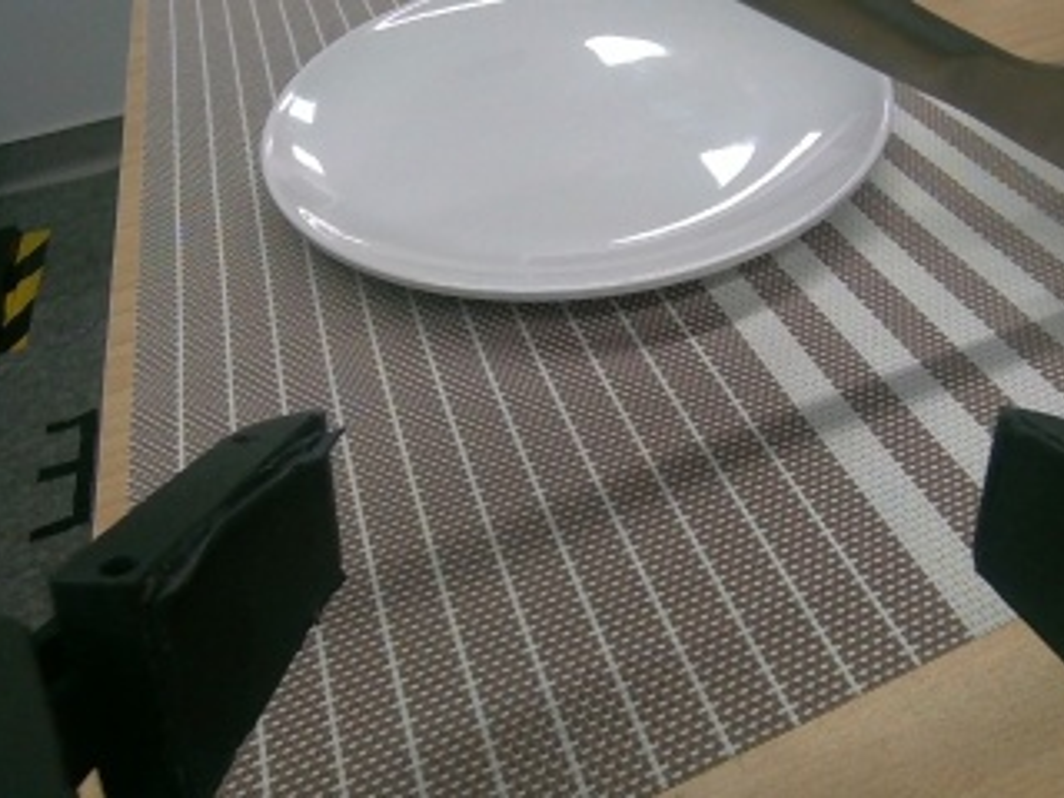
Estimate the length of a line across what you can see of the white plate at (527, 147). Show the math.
Real size ≈ 18.5 cm
Edges: (264, 149), (879, 149)
Size in the image = 879 − 264 = 615 px
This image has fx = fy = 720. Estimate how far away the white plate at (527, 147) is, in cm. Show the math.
Depth = focal length × real size ÷ size in the image = 720 × 18.5 ÷ 615 = 21.7 cm
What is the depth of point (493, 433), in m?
0.171
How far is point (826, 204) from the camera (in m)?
0.187
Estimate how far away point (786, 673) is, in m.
0.131
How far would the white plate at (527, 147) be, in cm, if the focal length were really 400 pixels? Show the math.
Depth = focal length × real size ÷ size in the image = 400 × 18.5 ÷ 615 = 12.0 cm
